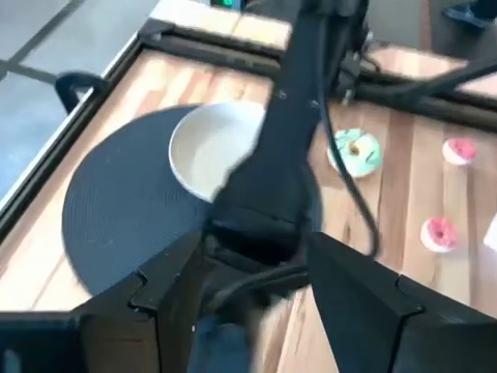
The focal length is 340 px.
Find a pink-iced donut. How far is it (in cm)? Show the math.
Position in the image: (438, 231)
Endpoints: (439, 218), (439, 252)
Apparent size = 252 − 218 = 34 px
True size ≈ 5.0 cm
Depth = focal length × true size ÷ apparent size = 340 × 5.0 ÷ 34 = 50.0 cm
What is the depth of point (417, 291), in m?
0.07
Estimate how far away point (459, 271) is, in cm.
46.6
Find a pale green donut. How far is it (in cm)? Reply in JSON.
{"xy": [361, 162], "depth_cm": 52.5}
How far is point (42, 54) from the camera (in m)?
1.96
